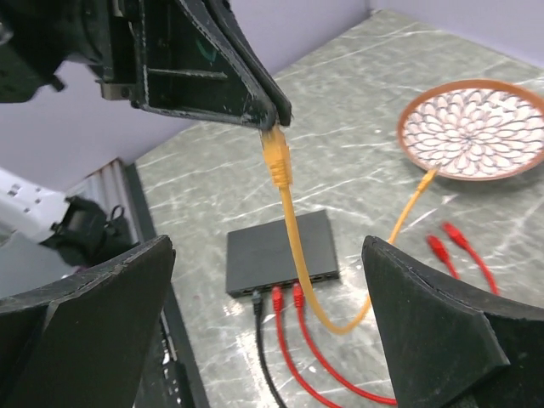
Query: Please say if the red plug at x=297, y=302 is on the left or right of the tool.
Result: Right.
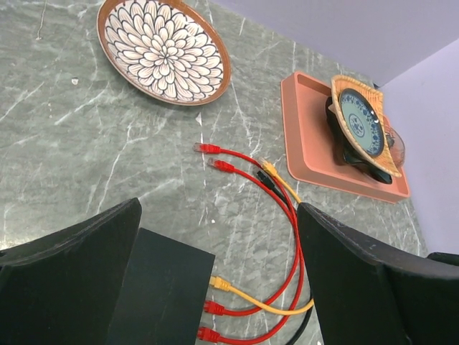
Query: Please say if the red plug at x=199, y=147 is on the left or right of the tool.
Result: Left.
